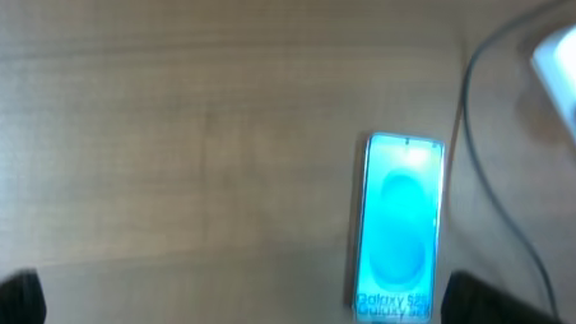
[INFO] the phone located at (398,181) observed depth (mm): 331
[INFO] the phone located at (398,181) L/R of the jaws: right
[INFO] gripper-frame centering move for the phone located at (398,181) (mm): right 121; down 99
